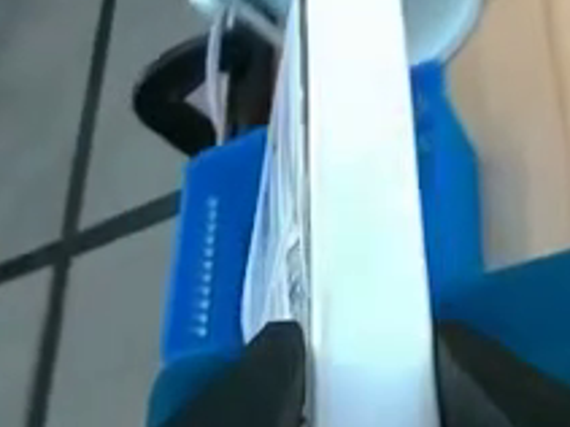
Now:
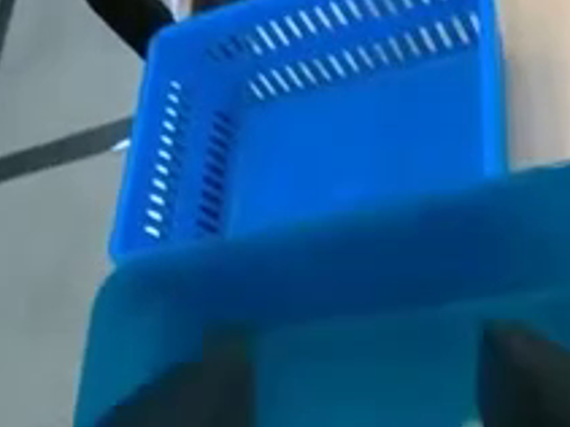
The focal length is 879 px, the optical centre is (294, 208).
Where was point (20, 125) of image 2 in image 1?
[118, 190]
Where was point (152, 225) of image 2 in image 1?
[198, 326]
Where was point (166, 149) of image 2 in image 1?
[206, 260]
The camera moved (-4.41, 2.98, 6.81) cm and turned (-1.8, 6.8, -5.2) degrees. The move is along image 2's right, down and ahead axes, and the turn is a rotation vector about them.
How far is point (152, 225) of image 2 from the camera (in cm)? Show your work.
Match in image 1: (198, 326)
Lens distortion: small
With the camera's turn undone = (198, 326) rotated by (1.8, -6.8, 5.2) degrees = (82, 286)
Disparity in x = 82 − 152 = -70 px
Pixels from centre = 82 − 294 = -212 px
Depth = (focal length × move right − pixels from centre × move ahead) ÷ disparity = (879 × (-4.41) − (-212) × 6.81) ÷ (-70) = (-3876.39 − (-1443.72)) ÷ (-70) = -2432.67 ÷ (-70) = 34.8 cm
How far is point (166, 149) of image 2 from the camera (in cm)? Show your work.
Match in image 1: (206, 260)
Lens distortion: small
With the camera's turn undone = (206, 260) rotated by (1.8, -6.8, 5.2) degrees = (96, 220)
Disparity in y = 220 − 149 = 71 px
Pixels from centre = 220 − 208 = 12 px
Depth = (focal length × move down − pixels from centre × move ahead) ÷ disparity = (879 × 2.98 − 12 × 6.81) ÷ 71 = (2619.42 − 81.72) ÷ 71 = 2537.7 ÷ 71 = 35.7 cm
